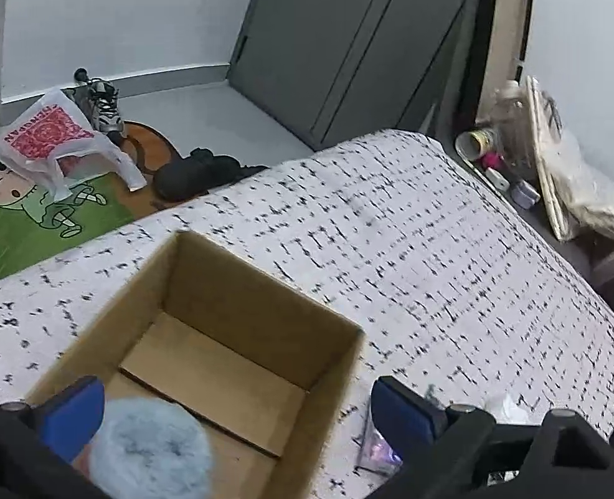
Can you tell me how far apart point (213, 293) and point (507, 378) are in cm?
33.8

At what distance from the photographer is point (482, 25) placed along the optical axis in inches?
31.90

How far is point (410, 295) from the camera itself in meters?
0.502

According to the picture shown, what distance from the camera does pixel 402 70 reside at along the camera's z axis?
1.311m

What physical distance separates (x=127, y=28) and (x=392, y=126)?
2.844 feet

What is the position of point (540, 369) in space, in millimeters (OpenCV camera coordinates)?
(292, 141, 506)

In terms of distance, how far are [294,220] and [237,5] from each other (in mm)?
1313

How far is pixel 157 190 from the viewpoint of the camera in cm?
111.4

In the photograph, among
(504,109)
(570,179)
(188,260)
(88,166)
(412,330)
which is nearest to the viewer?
(188,260)

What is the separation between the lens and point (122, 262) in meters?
0.380

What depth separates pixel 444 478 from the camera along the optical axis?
0.071 m

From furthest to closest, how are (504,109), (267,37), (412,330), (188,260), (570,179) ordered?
(267,37) > (504,109) > (570,179) > (412,330) > (188,260)

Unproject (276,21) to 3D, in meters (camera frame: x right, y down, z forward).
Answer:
(-0.087, -0.813, 1.511)

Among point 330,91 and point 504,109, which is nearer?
point 504,109

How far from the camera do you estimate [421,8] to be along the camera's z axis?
3.915 feet

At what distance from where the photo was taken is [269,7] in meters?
1.502

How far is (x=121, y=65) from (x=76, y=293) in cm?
122.4

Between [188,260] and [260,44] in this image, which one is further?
[260,44]

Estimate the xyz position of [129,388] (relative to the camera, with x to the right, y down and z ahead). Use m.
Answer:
(-0.129, 0.102, 0.312)

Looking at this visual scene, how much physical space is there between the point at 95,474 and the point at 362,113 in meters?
1.393

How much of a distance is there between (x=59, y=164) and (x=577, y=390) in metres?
1.098

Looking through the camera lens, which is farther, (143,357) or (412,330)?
(412,330)

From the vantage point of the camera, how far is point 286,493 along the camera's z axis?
24.7cm
